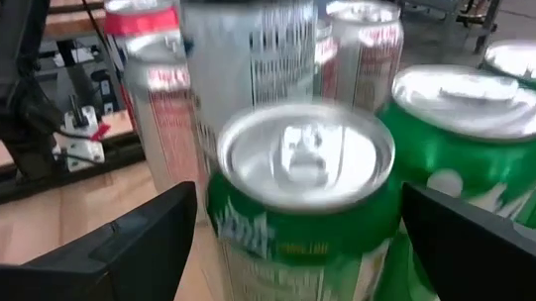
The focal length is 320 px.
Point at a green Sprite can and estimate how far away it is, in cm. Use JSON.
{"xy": [303, 215], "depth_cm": 8.0}
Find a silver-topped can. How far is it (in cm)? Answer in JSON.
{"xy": [365, 18], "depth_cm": 21.9}
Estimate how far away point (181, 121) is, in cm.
17.7
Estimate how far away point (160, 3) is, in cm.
26.2
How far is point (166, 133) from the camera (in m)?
0.18
